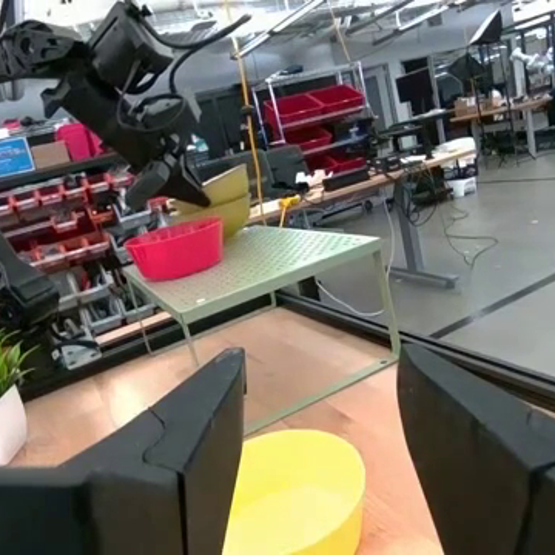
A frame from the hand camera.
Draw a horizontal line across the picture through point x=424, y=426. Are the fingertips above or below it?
Above.
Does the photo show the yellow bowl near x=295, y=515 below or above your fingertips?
Below.
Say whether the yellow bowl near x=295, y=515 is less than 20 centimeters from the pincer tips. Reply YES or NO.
NO.
